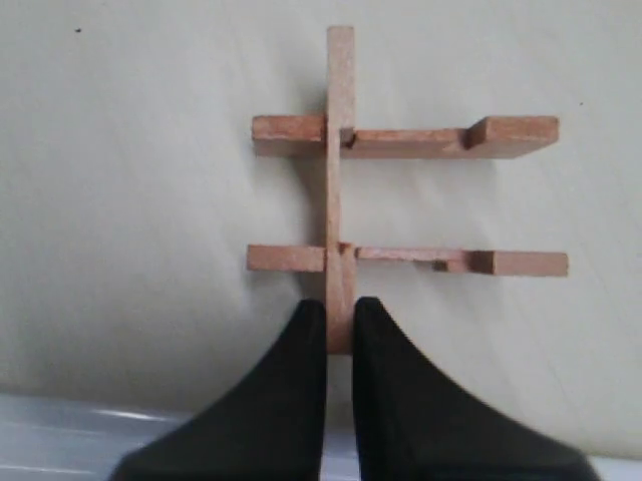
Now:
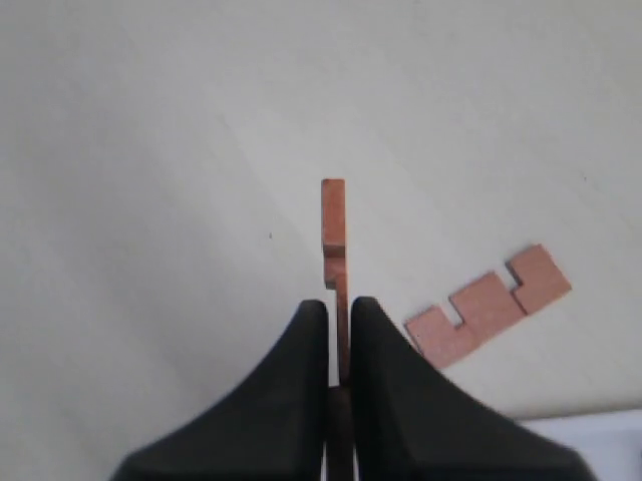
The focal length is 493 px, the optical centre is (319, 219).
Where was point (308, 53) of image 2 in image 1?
out of view
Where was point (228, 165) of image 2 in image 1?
out of view
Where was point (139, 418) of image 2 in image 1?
out of view
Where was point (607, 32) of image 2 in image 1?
out of view
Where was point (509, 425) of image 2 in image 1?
on the gripper
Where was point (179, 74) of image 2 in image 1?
out of view
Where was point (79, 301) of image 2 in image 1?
out of view
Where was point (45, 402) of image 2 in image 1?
out of view
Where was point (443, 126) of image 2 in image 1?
out of view
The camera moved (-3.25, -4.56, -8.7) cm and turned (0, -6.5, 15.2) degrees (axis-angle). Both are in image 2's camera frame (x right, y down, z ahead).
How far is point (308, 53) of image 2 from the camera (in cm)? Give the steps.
In image 1: out of view, so can't triangulate
Depth by eye ≈ 24.8 cm
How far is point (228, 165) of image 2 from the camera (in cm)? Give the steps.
In image 1: out of view, so can't triangulate
Depth by eye ≈ 23.4 cm
